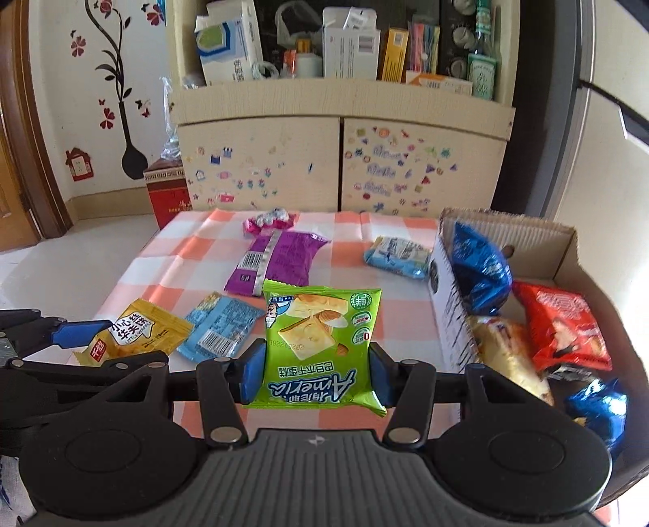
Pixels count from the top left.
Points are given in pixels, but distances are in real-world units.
- How distant is the spot at pixel (525, 107) from the spot at pixel (198, 231)? Roughly is fine. Answer in a sentence.
- That's roughly 60 centimeters.
- How distant is the spot at pixel (200, 211) from the spot at pixel (312, 129)? Roughly is fine. Answer in a sentence.
- That's roughly 24 centimeters.
- How distant is the spot at pixel (462, 38) from the spot at pixel (289, 400)? Roughly is fine. Answer in a sentence.
- That's roughly 54 centimeters.
- The spot at pixel (462, 38) vs the spot at pixel (289, 400): is the first one nearer the camera? (yes/no)
- No.
- Range to the spot at pixel (198, 231)? Roughly is fine. Answer in a sentence.
- I'd say 42 centimeters.
- The spot at pixel (525, 107) is less than 30 centimeters from camera, true? (yes/no)
- No.
- how much farther is the spot at pixel (312, 129) compared to the spot at pixel (310, 363)
Roughly is fine. Answer in a sentence.
- The gap is 27 centimeters.
- Looking at this photo, what's the depth of the spot at pixel (200, 211)? Roughly is fine. Tell me briefly.
- About 49 centimeters.
